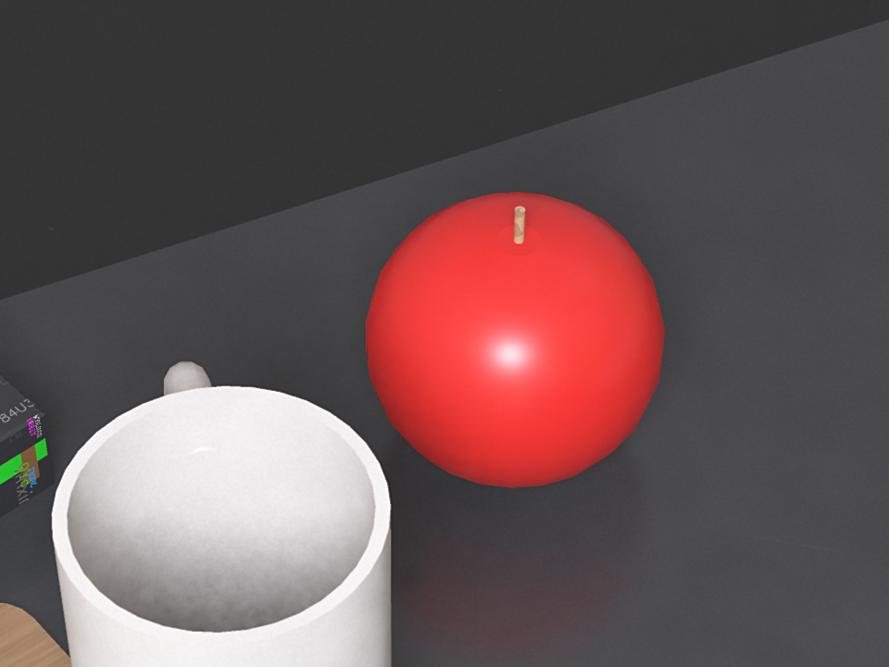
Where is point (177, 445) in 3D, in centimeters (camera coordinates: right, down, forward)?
(-5.8, 2.4, 58.7)

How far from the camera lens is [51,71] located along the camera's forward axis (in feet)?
6.293

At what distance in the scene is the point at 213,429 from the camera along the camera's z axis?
58.6 centimetres

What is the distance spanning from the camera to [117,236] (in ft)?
5.913

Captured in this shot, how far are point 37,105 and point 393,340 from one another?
49.94 inches

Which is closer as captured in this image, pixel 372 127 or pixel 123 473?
pixel 123 473

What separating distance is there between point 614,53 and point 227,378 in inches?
49.05

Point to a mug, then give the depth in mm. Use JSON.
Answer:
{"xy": [224, 535], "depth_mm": 612}

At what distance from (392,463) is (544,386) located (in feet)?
0.221

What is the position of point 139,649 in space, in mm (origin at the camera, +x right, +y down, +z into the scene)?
(-61, 63, 540)

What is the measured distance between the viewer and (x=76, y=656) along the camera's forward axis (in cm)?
56.7

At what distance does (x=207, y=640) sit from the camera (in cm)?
53.4

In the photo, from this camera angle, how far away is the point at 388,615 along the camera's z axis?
1.882 ft

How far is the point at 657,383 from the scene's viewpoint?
2.235 ft

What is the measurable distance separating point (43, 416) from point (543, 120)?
1.233 metres

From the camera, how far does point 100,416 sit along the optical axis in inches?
28.11

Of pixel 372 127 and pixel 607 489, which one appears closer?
pixel 607 489

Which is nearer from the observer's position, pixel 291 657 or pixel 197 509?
pixel 291 657
